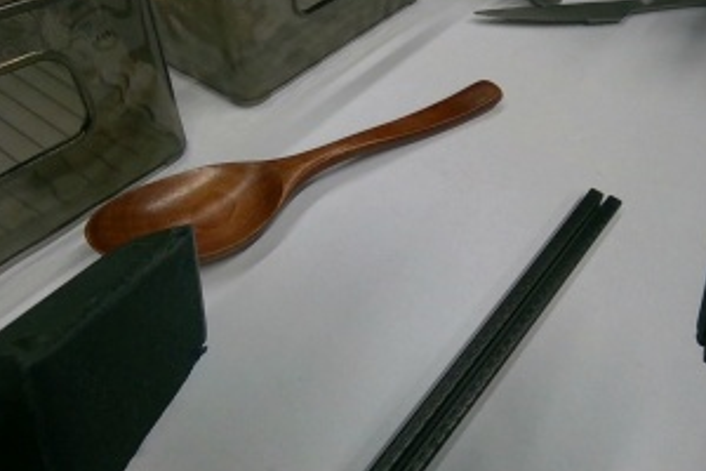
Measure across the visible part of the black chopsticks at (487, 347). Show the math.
True size ≈ 1.2 cm
Edge pixels: (474, 336), (505, 361)
Size in pixels = √((505 − 474)² + (361 − 336)²) = 40 px
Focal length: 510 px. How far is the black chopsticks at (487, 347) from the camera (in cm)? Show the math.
Distance from the camera = focal length × true size ÷ size in pixels = 510 × 1.2 ÷ 40 = 15.3 cm
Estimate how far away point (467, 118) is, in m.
0.240
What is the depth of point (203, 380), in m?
0.151
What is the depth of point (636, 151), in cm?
23.8
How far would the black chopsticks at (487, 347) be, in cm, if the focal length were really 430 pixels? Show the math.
Distance from the camera = focal length × true size ÷ size in pixels = 430 × 1.2 ÷ 40 = 12.9 cm
